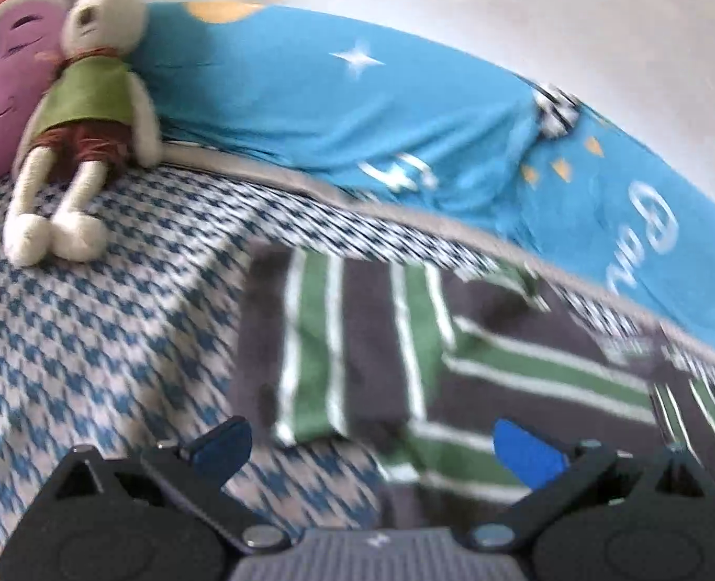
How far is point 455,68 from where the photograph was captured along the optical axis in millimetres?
328

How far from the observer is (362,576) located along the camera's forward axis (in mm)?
46

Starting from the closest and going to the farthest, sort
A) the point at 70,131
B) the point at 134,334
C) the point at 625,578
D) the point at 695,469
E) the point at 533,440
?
the point at 625,578 < the point at 695,469 < the point at 533,440 < the point at 134,334 < the point at 70,131

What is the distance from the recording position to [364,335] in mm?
252

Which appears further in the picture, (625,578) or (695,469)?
(695,469)

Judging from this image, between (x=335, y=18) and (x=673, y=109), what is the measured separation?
407mm

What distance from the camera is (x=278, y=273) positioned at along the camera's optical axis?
274 mm

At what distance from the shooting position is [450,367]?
0.793 feet

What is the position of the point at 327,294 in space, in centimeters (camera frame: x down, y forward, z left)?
(0.3, 27.1, 2.1)

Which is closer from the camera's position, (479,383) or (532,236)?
(479,383)

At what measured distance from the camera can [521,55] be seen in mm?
350

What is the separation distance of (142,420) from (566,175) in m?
0.405

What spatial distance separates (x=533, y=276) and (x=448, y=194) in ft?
0.376

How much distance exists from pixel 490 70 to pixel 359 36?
0.133 meters

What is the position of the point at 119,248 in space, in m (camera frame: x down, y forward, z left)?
(-0.037, 0.266, 0.187)

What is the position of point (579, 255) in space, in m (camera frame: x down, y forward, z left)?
(-0.042, 0.367, -0.234)

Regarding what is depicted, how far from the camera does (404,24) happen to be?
361 millimetres

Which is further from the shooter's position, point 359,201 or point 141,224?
point 359,201

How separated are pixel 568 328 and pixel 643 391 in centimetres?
9.7

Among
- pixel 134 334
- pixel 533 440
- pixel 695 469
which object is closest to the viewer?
pixel 695 469

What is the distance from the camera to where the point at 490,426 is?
221 millimetres

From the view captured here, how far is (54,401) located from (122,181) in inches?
8.97

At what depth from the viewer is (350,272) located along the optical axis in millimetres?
291
